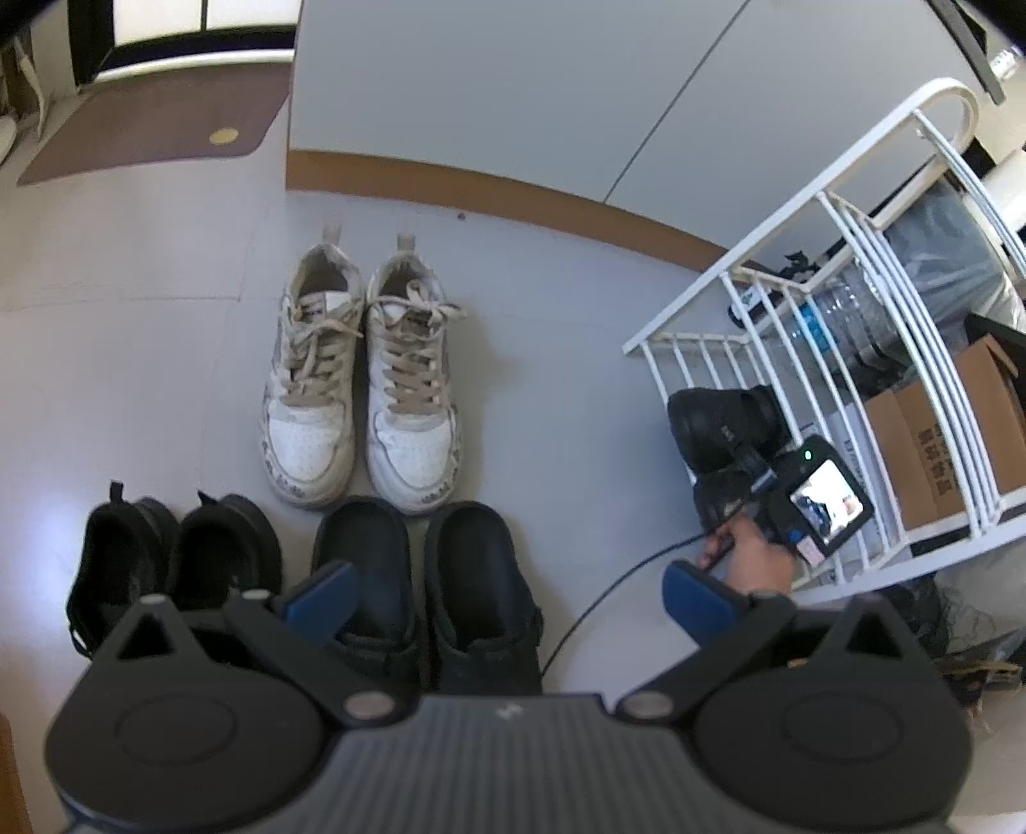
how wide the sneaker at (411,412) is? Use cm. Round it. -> 9
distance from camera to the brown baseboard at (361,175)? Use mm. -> 594
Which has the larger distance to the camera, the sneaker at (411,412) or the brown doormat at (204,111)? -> brown doormat
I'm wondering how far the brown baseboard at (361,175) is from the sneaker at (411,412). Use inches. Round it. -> 16
